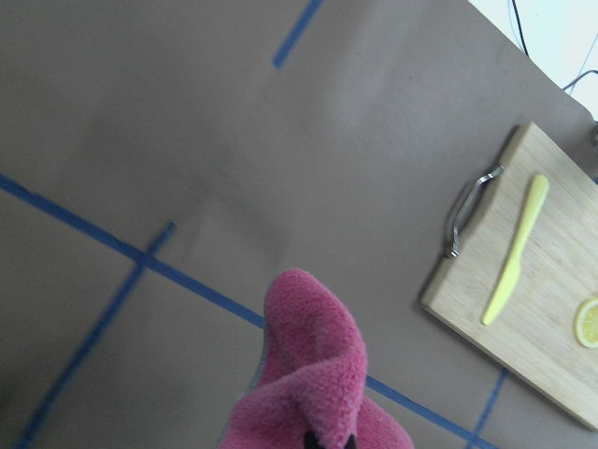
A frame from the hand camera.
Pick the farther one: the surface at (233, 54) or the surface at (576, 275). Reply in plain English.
The surface at (576, 275) is the farther one.
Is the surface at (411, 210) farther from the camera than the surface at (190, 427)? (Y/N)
Y
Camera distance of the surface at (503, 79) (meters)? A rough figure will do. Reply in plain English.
Approximately 0.48 metres.
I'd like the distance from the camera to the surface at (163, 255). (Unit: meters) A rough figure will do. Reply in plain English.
Around 0.36 metres.
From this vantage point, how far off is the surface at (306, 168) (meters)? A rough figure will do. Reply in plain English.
Roughly 0.41 metres from the viewpoint.
